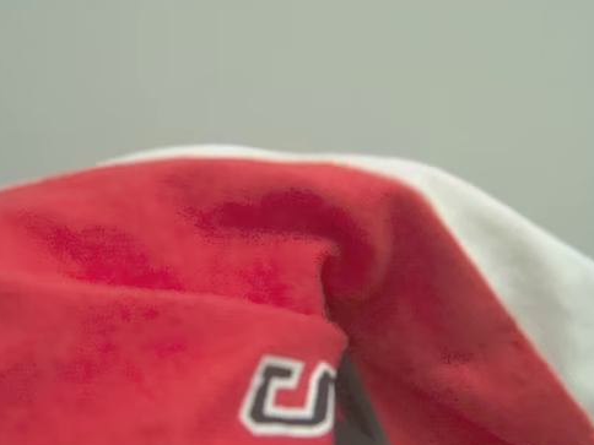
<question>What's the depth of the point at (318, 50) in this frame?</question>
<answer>67.6 cm</answer>
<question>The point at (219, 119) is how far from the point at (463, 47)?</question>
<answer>30.2 cm</answer>
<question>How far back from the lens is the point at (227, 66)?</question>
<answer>64.8 cm</answer>
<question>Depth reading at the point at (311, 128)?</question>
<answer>71.8 cm</answer>
